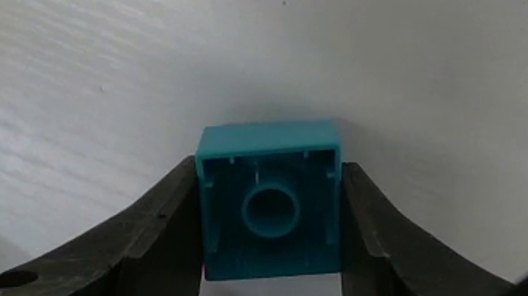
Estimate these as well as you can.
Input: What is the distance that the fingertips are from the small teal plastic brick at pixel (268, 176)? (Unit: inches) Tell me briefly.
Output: The distance from the fingertips to the small teal plastic brick at pixel (268, 176) is 0.6in.
